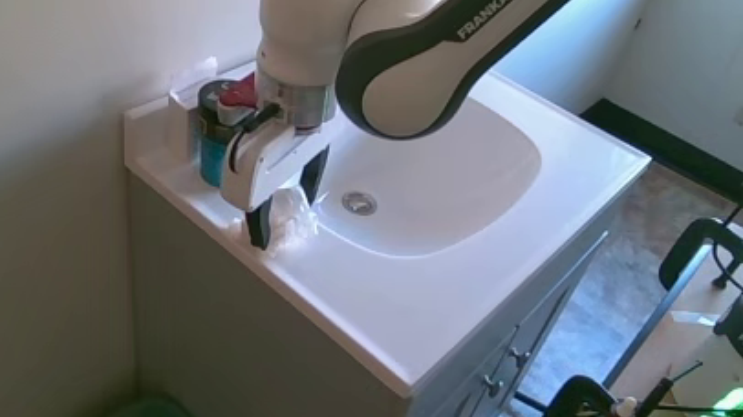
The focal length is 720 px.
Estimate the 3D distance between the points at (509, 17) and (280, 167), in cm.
27.9
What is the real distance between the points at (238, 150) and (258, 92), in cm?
6.9
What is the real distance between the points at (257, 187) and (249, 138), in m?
0.053
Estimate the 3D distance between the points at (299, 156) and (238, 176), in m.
0.087
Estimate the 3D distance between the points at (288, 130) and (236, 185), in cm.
7.2
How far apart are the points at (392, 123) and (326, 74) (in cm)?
11.6
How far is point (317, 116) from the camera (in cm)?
68.9
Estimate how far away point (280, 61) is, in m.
0.653
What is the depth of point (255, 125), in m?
0.667
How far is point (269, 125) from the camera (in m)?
0.690
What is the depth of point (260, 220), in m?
0.772
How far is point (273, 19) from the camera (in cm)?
62.8
